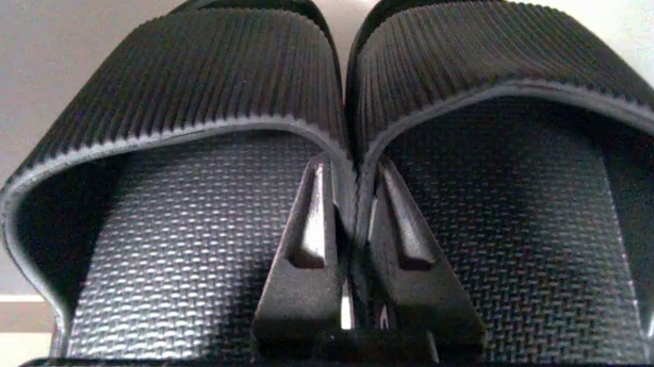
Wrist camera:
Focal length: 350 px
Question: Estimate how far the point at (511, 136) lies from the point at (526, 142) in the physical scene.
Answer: Around 0.9 centimeters, point to point.

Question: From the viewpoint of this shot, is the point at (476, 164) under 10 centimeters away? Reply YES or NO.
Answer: NO.

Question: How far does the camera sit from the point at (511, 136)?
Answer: 20.7 centimeters.

